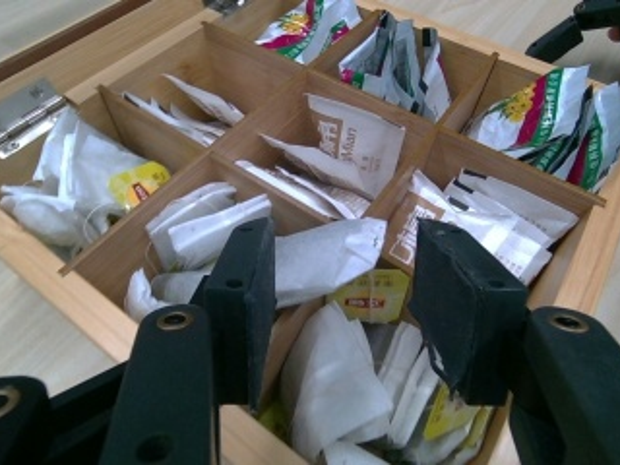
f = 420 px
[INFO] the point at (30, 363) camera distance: 20 centimetres
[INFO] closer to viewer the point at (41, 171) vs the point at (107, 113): the point at (41, 171)
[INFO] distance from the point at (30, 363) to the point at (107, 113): 12 centimetres
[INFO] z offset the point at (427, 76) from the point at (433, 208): 3 centimetres
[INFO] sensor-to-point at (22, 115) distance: 18 centimetres
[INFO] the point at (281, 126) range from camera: 20 centimetres
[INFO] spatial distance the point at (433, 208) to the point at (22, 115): 18 centimetres
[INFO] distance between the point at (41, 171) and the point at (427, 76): 18 centimetres
